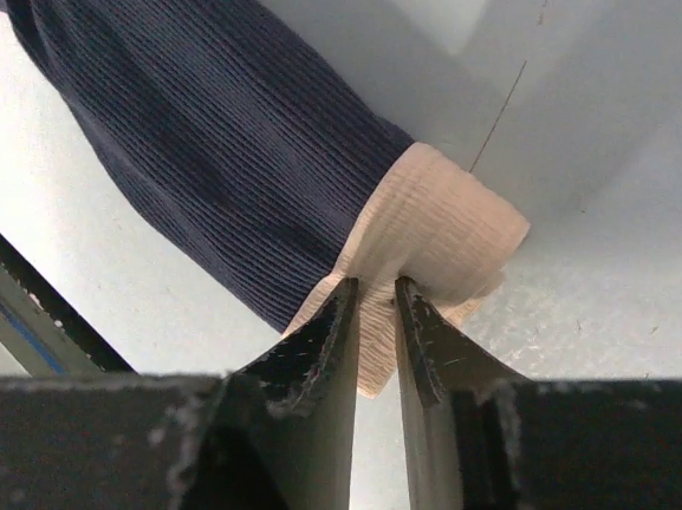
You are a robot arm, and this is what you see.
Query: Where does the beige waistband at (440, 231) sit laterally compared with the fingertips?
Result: My estimate is 1.7 centimetres to the right.
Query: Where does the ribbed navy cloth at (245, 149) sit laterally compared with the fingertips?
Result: My estimate is 4.1 centimetres to the left.
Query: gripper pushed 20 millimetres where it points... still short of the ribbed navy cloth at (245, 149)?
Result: yes
